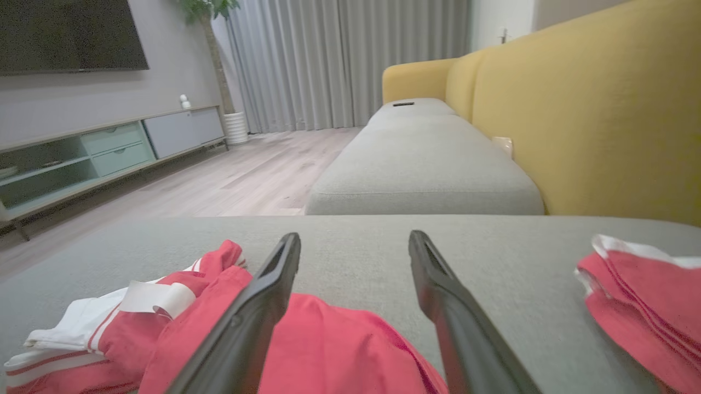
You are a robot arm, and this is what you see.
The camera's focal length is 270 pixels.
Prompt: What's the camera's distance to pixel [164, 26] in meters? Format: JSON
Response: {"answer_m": 2.56}

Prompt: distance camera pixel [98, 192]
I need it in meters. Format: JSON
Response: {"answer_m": 2.10}

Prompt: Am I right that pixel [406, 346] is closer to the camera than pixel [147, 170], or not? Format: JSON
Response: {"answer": true}

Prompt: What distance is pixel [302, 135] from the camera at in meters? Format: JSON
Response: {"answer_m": 3.50}

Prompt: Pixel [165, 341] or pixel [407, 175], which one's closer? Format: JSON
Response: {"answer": "pixel [165, 341]"}

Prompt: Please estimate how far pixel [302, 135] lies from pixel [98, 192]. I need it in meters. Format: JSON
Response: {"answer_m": 2.16}

